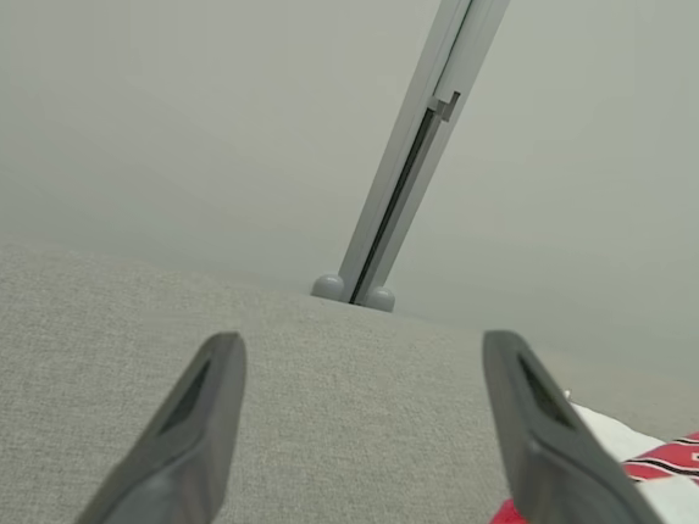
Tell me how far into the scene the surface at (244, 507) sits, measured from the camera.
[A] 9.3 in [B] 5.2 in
A
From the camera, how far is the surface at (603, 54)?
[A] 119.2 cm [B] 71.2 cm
B
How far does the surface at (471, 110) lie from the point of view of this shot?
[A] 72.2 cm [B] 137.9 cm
A
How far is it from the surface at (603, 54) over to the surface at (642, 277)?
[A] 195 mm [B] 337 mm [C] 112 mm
B
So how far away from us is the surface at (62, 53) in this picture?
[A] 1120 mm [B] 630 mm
B
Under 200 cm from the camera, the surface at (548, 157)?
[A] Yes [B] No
A
